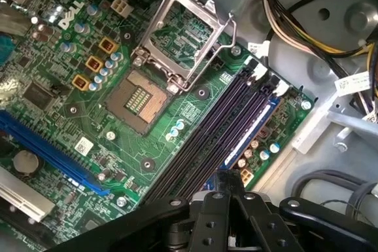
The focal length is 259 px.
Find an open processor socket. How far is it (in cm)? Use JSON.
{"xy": [140, 98], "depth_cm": 21.1}
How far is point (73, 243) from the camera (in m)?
0.076
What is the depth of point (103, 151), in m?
0.215
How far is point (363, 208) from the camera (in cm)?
23.3
